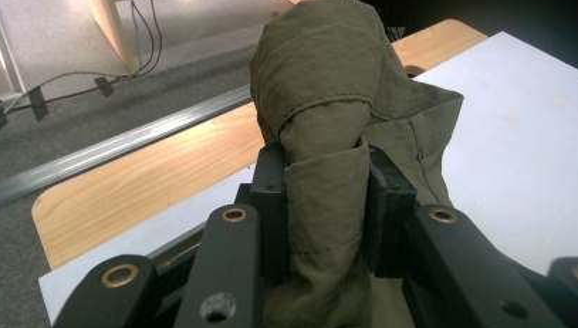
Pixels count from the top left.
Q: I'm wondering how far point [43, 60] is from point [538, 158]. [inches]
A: 76.1 in.
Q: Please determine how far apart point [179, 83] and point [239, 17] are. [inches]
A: 27.3 in.
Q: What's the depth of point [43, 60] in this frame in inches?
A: 58.3 in.
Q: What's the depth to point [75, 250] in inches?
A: 11.1 in.
